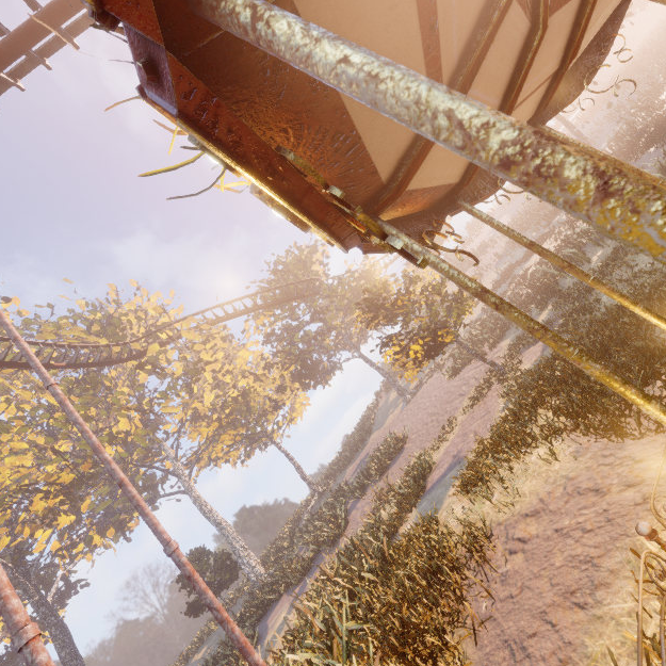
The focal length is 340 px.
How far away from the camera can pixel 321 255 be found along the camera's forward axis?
128 feet

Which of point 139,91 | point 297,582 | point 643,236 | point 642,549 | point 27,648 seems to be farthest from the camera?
point 297,582

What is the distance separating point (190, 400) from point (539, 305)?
98.0ft

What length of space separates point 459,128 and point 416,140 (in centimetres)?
199

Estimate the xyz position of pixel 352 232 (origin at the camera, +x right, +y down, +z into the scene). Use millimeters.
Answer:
(122, -640, 2170)

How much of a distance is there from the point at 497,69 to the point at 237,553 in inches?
1357

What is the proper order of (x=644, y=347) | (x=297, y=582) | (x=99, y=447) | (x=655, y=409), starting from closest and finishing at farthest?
1. (x=655, y=409)
2. (x=99, y=447)
3. (x=644, y=347)
4. (x=297, y=582)

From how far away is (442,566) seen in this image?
5.97 m

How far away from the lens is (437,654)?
490cm

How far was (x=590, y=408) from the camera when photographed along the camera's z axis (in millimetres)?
6742

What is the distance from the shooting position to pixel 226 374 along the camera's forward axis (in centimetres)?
3650

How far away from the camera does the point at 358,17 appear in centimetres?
141

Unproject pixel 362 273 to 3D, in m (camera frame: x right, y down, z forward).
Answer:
(3.07, -6.15, 34.99)

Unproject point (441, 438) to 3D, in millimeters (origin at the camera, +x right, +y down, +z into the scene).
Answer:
(5435, 5267, 17049)

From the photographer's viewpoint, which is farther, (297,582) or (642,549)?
(297,582)

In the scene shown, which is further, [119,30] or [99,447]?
[99,447]

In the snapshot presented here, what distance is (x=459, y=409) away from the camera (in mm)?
18216

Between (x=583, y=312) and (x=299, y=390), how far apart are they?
33.8m

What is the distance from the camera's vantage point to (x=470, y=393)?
16972 mm

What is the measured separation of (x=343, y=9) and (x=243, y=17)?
2.25ft

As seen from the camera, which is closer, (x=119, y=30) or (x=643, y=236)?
(x=643, y=236)

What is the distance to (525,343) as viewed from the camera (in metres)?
15.7

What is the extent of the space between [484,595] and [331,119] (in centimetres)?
672
